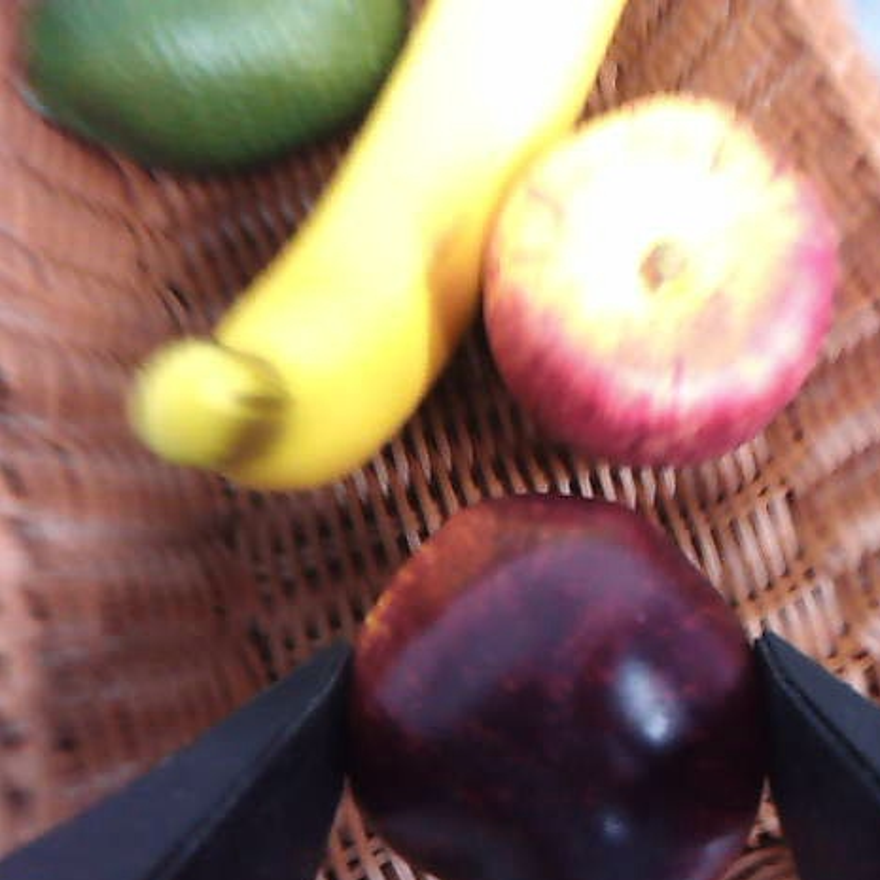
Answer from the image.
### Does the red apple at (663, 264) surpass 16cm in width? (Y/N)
N

